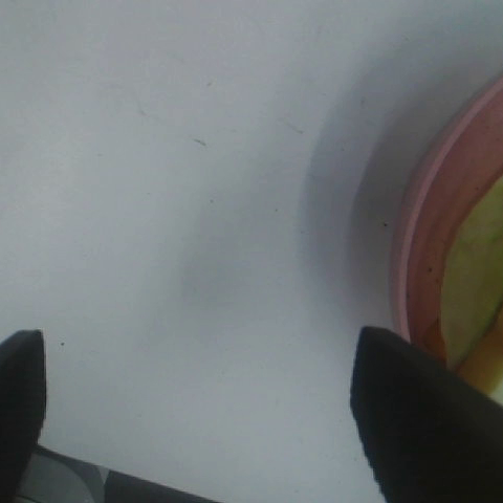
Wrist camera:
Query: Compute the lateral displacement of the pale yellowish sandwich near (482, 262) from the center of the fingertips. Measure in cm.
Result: 11.9 centimeters to the right
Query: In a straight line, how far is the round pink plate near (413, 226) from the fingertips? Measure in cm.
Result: 12.6 centimeters
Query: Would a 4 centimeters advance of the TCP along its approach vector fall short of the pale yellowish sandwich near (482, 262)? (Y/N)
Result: Y
